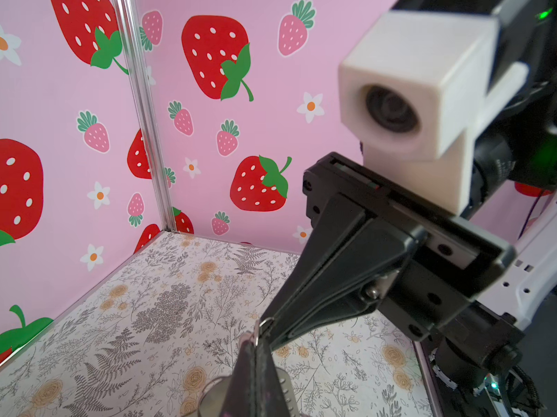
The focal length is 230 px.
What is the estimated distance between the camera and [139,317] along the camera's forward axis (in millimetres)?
468

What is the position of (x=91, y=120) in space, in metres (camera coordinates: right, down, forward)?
(-0.449, -0.198, 0.523)

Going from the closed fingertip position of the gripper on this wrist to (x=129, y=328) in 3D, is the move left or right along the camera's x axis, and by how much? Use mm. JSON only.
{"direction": "left", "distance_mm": 298}

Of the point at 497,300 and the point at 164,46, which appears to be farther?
the point at 164,46

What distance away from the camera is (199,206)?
77.2 centimetres

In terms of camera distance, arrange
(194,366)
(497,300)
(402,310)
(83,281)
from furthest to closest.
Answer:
(83,281) > (194,366) > (497,300) > (402,310)

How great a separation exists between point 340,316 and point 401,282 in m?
0.039

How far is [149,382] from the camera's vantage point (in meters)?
0.362

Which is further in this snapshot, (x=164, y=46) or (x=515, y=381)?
(x=164, y=46)

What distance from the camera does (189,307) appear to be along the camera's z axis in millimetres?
501

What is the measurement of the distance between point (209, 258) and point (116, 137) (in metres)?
0.398

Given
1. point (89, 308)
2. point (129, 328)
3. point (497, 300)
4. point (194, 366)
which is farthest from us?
point (89, 308)

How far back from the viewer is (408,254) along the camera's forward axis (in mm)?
110

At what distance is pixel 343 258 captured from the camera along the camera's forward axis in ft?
0.373

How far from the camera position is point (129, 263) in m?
0.616

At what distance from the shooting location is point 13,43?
1.242 ft

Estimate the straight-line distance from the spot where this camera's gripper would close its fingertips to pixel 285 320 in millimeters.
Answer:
22

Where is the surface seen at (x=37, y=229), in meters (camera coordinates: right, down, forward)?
(-0.497, 0.039, 0.428)

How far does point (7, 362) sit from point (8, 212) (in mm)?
264

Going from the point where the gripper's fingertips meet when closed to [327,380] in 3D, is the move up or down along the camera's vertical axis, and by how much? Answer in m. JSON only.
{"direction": "down", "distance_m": 0.217}

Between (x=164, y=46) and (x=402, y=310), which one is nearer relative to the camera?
(x=402, y=310)

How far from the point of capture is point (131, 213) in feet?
2.177

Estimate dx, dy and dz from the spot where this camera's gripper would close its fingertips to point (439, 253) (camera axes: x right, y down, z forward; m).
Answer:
(0.088, -0.034, 0.031)

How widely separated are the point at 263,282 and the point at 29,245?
500 mm

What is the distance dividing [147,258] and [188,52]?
0.531 m

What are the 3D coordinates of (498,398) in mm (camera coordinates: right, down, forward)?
(340, 277, 388)

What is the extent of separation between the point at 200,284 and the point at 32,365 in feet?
1.078
